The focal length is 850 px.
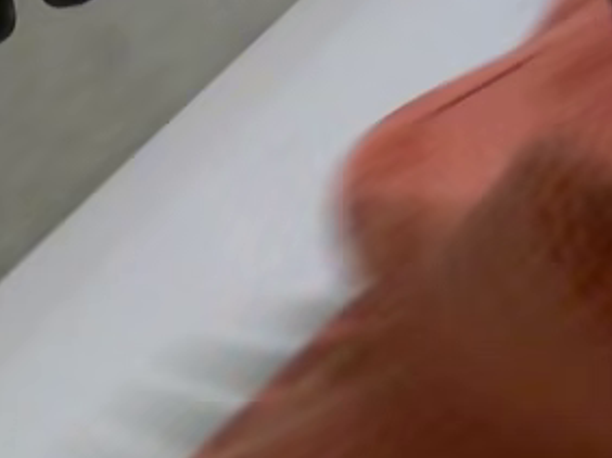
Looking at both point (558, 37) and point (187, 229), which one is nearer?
point (558, 37)

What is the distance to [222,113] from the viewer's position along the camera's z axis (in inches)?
21.18

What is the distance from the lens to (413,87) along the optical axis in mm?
346

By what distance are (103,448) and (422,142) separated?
0.140m

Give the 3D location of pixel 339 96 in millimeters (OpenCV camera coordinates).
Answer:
(15, -61, 400)

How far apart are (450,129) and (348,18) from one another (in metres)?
0.273

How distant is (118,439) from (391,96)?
18.0cm

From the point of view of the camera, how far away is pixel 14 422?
1.049ft

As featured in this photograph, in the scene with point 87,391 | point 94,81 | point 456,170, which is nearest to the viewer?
point 456,170

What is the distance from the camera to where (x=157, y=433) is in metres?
0.244

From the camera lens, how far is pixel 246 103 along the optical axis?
51.9 cm

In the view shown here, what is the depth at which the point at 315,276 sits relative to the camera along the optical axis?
0.263 m

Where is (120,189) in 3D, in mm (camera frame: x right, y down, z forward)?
(-123, -26, 555)

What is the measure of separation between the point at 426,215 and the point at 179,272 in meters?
0.129

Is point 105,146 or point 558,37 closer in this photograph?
point 558,37

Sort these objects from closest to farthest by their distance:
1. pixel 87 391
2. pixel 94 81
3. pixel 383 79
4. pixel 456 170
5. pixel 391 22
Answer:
pixel 456 170, pixel 87 391, pixel 383 79, pixel 391 22, pixel 94 81

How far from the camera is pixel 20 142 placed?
0.578 m

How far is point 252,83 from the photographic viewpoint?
554mm

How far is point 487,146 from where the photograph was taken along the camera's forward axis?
0.817 ft

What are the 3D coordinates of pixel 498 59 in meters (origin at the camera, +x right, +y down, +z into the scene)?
(0.065, -0.058, 0.301)

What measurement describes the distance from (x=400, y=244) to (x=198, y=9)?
0.467 meters

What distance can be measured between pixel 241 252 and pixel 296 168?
55mm

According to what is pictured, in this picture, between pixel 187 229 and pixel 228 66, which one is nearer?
pixel 187 229
